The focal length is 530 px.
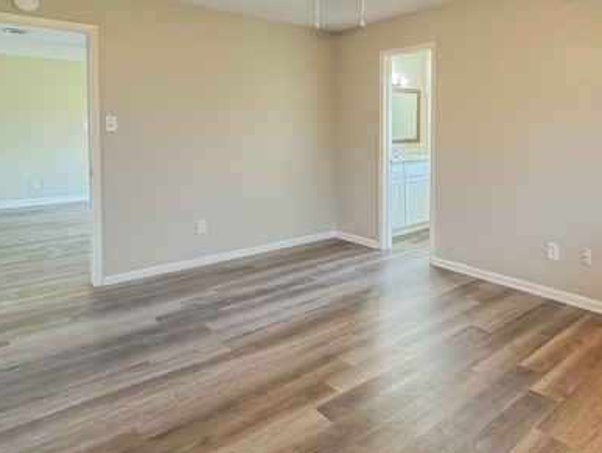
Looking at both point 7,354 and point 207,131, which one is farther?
point 207,131

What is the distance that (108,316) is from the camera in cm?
400

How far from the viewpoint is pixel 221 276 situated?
4.94m

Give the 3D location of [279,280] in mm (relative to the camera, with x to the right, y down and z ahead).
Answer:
(-176, 480, 4712)

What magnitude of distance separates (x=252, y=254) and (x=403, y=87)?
323 centimetres

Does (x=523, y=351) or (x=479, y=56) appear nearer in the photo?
(x=523, y=351)

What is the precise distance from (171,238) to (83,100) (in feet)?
19.3

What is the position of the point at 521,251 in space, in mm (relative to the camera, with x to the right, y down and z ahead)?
(1810, 203, 4184)

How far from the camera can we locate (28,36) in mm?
7491

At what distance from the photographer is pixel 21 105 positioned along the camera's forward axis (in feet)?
30.7

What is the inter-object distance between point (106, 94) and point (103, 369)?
2.46 metres

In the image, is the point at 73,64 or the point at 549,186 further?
the point at 73,64

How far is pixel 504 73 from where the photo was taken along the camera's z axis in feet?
13.7

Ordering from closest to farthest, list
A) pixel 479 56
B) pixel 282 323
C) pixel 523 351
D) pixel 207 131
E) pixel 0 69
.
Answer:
1. pixel 523 351
2. pixel 282 323
3. pixel 479 56
4. pixel 207 131
5. pixel 0 69

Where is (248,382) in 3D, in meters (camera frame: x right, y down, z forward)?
(-0.27, 0.82, 2.84)

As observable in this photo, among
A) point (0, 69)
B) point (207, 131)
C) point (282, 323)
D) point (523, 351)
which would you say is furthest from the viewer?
point (0, 69)

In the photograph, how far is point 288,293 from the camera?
4352mm

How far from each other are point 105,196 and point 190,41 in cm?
160

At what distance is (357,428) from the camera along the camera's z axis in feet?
7.64

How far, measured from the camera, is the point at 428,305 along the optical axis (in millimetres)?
3894

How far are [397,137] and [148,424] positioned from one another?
5.53 m

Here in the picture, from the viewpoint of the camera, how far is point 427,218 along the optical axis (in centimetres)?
682

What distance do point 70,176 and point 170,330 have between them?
7.14 m
